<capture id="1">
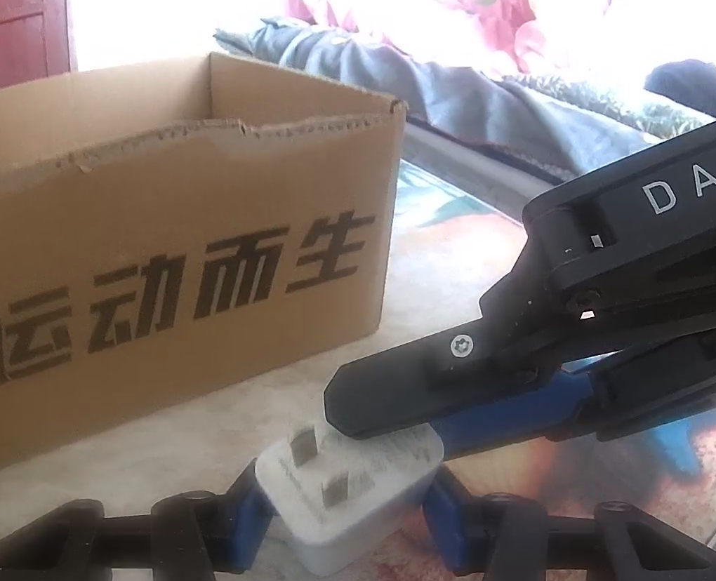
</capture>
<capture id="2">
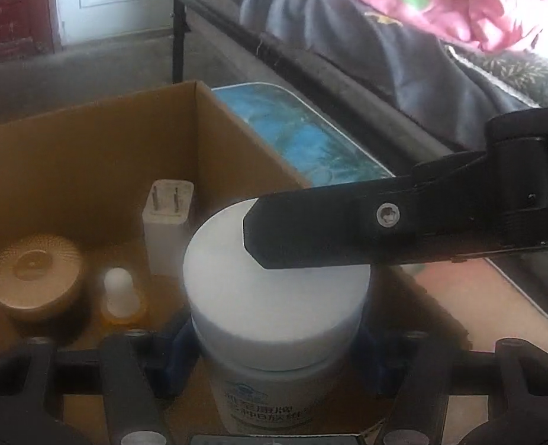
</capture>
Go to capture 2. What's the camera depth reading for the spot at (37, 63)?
approximately 61 in
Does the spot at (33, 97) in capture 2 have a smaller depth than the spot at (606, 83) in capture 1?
no
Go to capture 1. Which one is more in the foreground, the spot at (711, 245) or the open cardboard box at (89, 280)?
the spot at (711, 245)
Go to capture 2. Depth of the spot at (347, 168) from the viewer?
approximately 16 in
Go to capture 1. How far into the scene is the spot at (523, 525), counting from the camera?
approximately 3 in
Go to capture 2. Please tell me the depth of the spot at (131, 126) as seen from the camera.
approximately 10 in
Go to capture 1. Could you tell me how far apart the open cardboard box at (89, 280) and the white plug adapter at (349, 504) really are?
approximately 4 in
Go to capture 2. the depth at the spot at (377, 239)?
approximately 3 in
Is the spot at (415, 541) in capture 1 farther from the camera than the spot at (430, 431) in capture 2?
yes
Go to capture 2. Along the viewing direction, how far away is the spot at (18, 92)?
approximately 54 in
